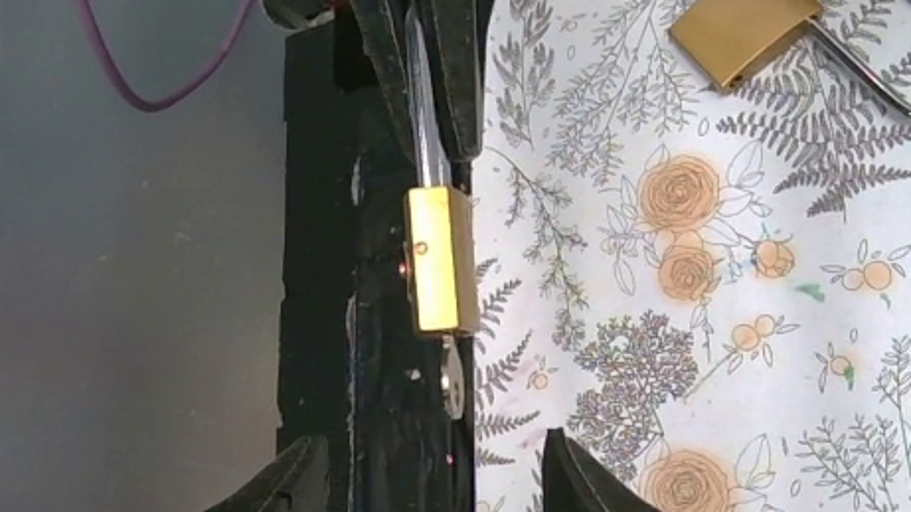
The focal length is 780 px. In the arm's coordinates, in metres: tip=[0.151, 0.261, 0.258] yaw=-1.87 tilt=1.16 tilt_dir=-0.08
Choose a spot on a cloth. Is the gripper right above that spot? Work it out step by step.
Cloth: at (791, 301)
Spot straight below the gripper: (672, 504)
Error right in the picture ≈ 0.059 m
Error up in the picture ≈ 0.090 m
Picture right, in the arm's axes = (cos(yaw), sin(yaw)) = (cos(-1.87), sin(-1.87)) = (-0.295, -0.956)
Picture up, in the arm's axes = (-sin(yaw), cos(yaw)) = (0.956, -0.295)
Move = error right * picture right + error up * picture up = 0.059 * (-0.295, -0.956) + 0.090 * (0.956, -0.295) = (0.069, -0.083) m
Target = tip + move = (0.151, 0.261) + (0.069, -0.083) = (0.220, 0.178) m
Length of the move = sqrt(0.069^2 + (-0.083)^2) = 0.108 m
Lined up (within 0.02 m)? 0.108 >= 0.02, so no
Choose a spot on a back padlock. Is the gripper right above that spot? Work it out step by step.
Back padlock: at (755, 10)
Spot straight below the gripper: (672, 504)
Error right in the picture ≈ 0.058 m
Error up in the picture ≈ 0.230 m
Picture right, in the arm's axes = (cos(yaw), sin(yaw)) = (cos(-1.87), sin(-1.87)) = (-0.295, -0.956)
Picture up, in the arm's axes = (-sin(yaw), cos(yaw)) = (0.956, -0.295)
Move = error right * picture right + error up * picture up = 0.058 * (-0.295, -0.956) + 0.230 * (0.956, -0.295) = (0.203, -0.123) m
Target = tip + move = (0.151, 0.261) + (0.203, -0.123) = (0.354, 0.138) m
Length of the move = sqrt(0.203^2 + (-0.123)^2) = 0.237 m
Lined up (within 0.02 m)? 0.237 >= 0.02, so no
